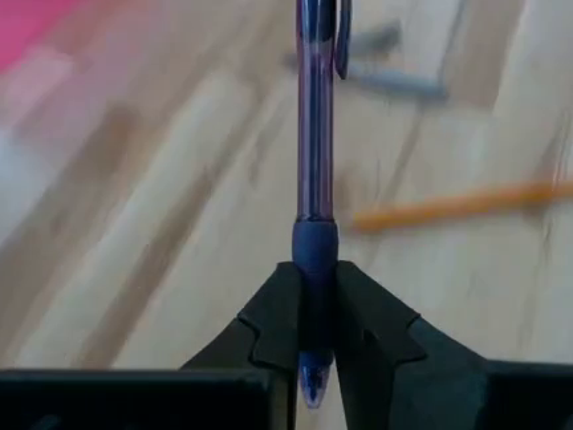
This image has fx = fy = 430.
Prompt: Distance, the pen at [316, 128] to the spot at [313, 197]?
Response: ~1.7 cm

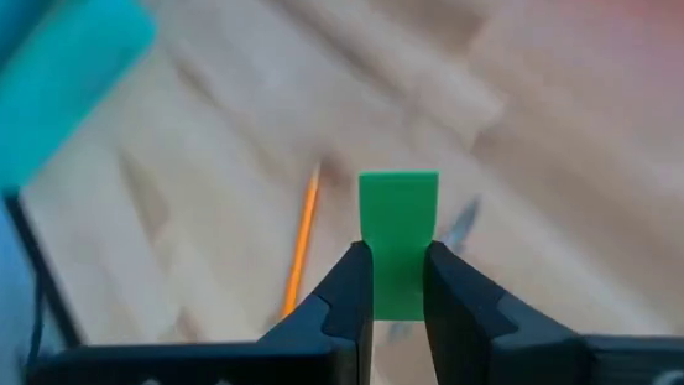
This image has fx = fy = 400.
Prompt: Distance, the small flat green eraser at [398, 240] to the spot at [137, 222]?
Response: ~31.5 cm

